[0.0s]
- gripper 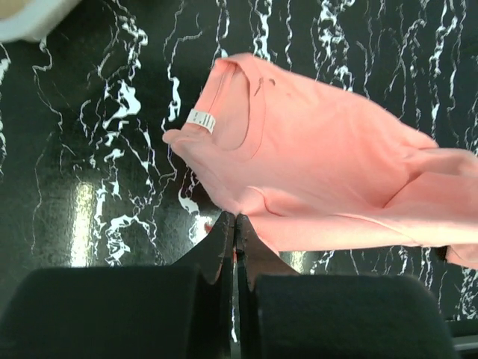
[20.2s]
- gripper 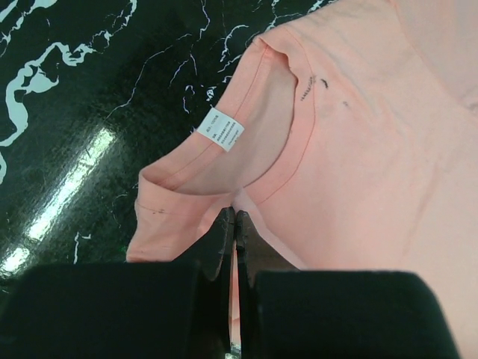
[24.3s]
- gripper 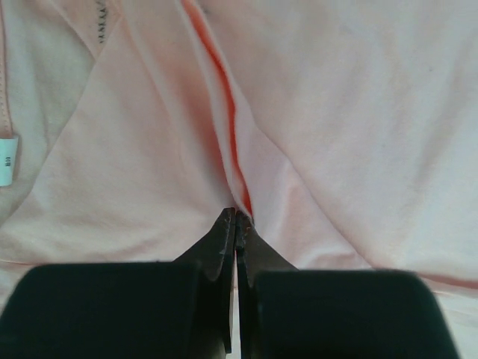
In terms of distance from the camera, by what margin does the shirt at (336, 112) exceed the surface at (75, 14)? 3.2 centimetres.
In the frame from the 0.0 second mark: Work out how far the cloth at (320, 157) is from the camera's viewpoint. 38.3 centimetres.
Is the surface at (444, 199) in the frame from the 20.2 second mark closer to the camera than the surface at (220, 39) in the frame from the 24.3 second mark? No.
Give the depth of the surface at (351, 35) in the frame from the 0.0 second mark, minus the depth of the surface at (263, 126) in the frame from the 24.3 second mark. 28.0 centimetres.
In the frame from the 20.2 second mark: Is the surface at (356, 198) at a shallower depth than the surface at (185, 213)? No.
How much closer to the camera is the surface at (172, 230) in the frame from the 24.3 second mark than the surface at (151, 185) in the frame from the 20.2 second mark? 5.6 centimetres.
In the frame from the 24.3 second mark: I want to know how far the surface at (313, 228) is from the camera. 17.4 centimetres.
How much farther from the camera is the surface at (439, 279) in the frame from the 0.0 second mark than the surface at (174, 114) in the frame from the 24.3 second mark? 35.5 centimetres.
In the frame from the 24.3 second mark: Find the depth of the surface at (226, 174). 15.5 centimetres.
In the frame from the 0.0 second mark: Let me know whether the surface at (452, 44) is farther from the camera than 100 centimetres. No.
